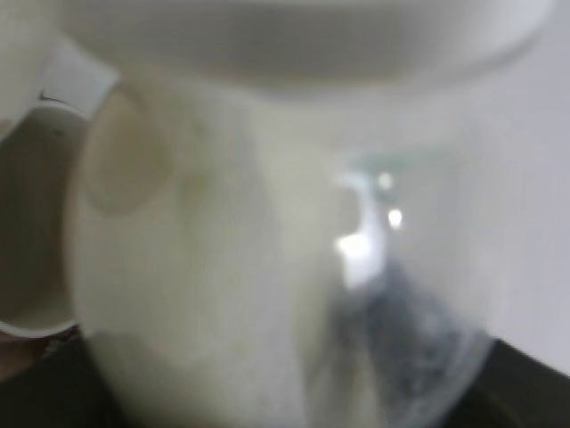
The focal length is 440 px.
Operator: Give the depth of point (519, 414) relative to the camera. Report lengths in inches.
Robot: About 2 in
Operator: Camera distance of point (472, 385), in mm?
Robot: About 64 mm
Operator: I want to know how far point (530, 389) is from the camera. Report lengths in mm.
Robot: About 62 mm
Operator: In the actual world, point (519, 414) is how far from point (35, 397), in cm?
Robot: About 6 cm
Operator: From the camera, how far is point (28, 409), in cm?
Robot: About 6 cm
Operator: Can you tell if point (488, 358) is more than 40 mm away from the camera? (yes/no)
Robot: Yes
